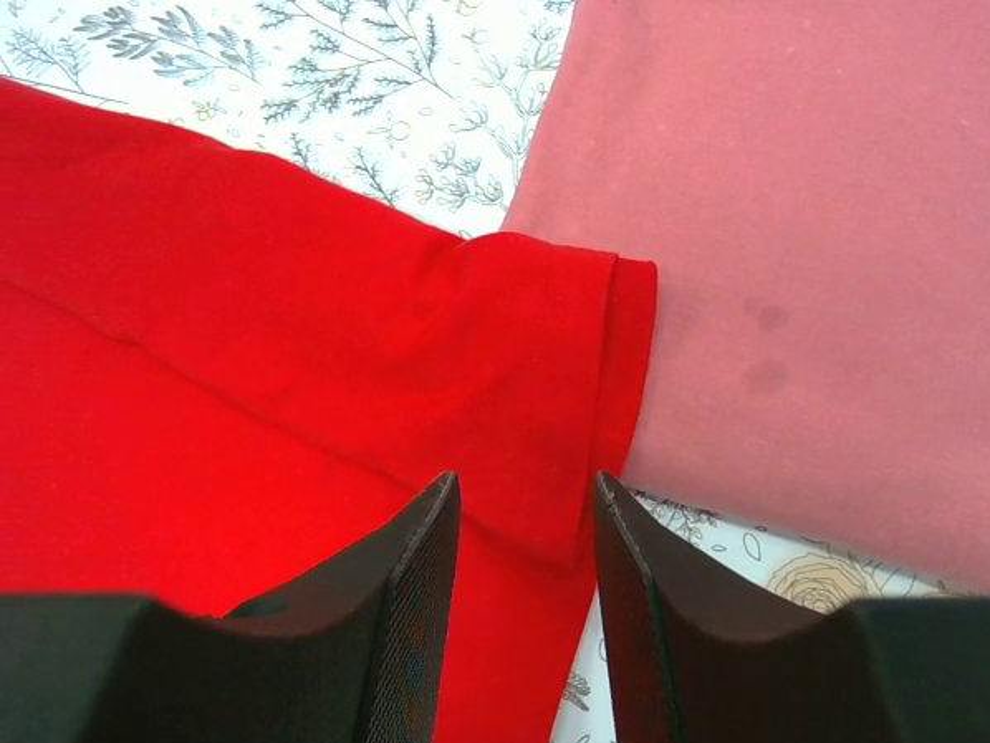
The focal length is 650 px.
required lateral move for the red cloth at (249, 354)	Left.
gripper approach distance the red cloth at (249, 354)	10 centimeters.
